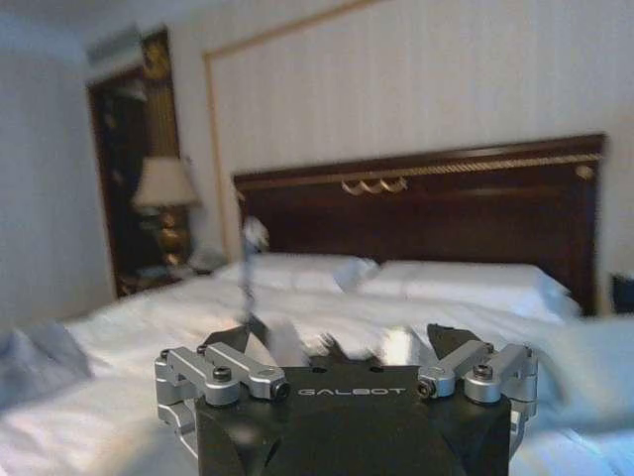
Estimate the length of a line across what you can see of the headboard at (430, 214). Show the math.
Real size ≈ 186.4 cm
Edges: (240, 203), (594, 224)
Apparent size = √((594 - 240)² + (224 - 203)²) = 355 px
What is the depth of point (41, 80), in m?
3.096
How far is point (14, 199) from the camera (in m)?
2.968
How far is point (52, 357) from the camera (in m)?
1.067
